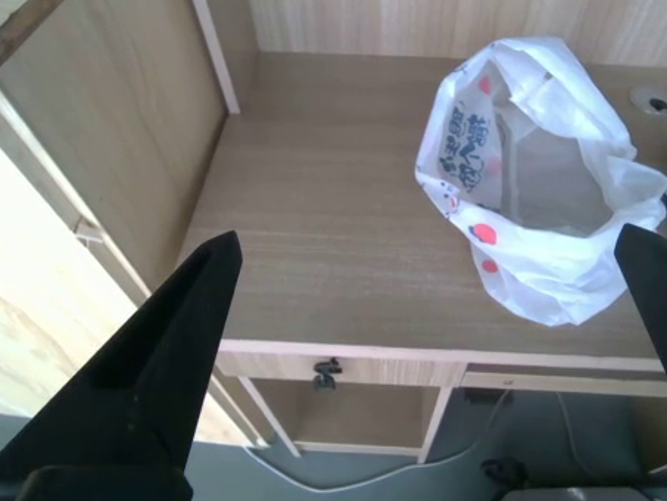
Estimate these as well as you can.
width of the white bag	0.272 m.
